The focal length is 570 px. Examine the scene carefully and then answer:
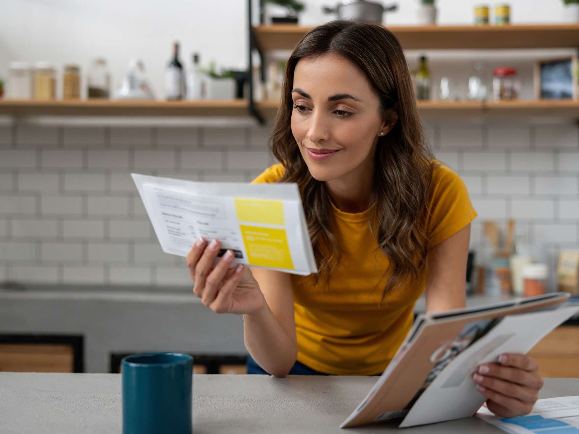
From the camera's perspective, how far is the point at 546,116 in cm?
290

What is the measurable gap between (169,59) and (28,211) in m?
1.14

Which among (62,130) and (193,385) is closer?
(193,385)

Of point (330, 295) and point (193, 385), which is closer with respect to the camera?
point (193, 385)

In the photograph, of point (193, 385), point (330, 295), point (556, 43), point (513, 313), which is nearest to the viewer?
point (513, 313)

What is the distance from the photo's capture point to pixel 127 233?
3097 mm

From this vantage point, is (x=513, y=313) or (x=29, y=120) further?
(x=29, y=120)

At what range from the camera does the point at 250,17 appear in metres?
2.68

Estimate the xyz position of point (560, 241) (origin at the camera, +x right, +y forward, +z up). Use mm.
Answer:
(1410, 2907, -129)

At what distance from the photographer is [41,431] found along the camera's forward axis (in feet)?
2.69

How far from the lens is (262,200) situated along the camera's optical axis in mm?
775

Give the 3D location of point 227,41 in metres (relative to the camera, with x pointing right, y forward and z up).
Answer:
(-0.34, 3.11, 0.96)

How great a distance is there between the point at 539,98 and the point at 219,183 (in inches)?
98.0

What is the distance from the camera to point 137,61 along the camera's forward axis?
297 cm

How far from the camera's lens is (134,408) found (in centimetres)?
76

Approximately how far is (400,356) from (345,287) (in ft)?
2.00

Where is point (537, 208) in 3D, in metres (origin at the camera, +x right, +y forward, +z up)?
(1.30, 2.93, 0.04)

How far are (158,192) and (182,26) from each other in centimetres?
248

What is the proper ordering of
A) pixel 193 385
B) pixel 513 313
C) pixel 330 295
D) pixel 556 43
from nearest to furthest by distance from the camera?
pixel 513 313
pixel 193 385
pixel 330 295
pixel 556 43

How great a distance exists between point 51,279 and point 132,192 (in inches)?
25.6

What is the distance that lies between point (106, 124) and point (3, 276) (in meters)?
1.01

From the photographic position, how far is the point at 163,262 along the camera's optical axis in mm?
3088

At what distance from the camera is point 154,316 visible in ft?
8.29
